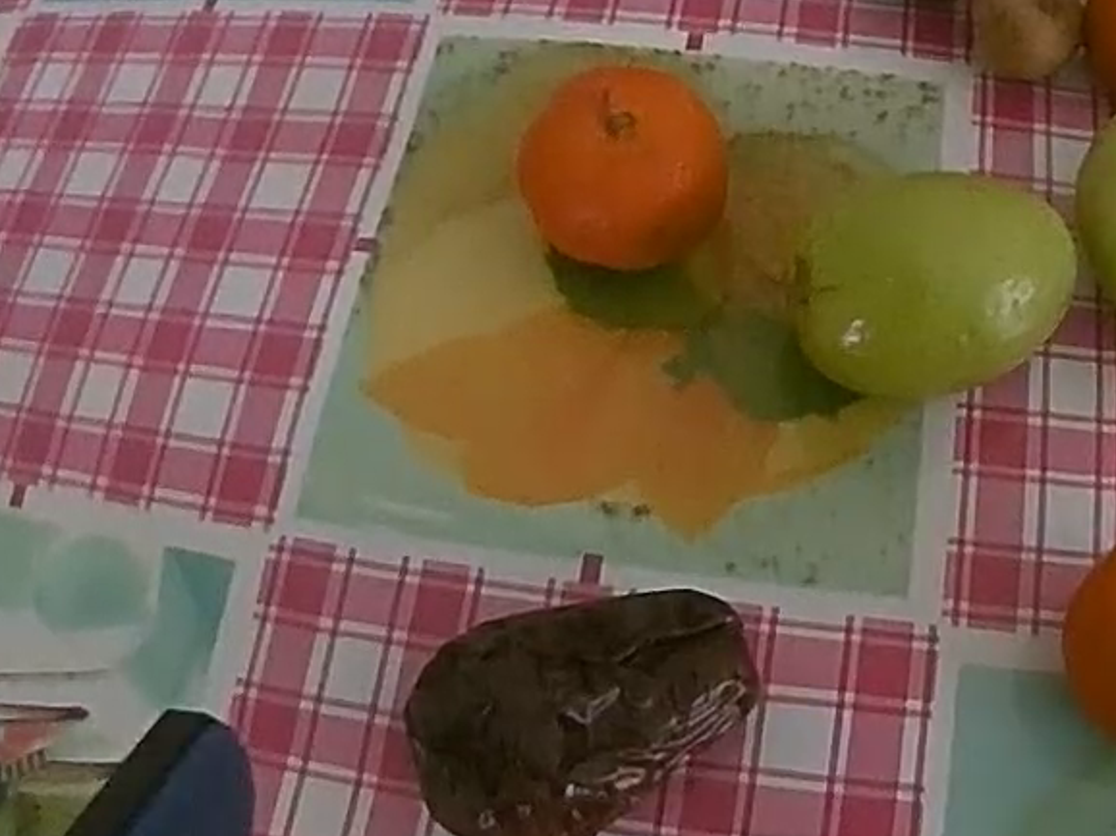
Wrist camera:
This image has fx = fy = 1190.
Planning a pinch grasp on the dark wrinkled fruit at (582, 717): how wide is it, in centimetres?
3.5 cm
